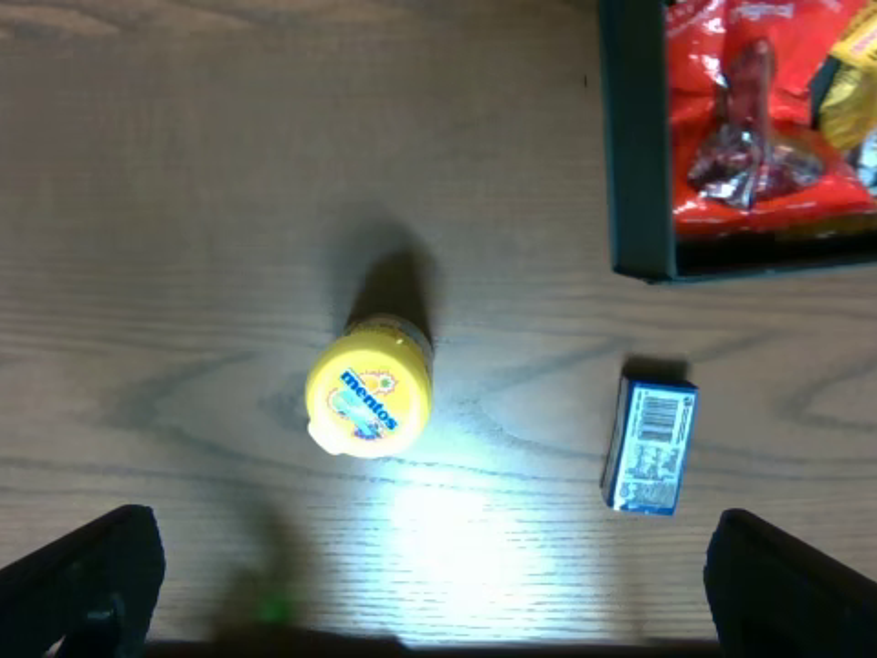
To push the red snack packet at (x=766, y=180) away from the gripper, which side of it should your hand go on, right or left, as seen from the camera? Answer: left
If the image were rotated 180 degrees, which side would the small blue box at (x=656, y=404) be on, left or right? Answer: left
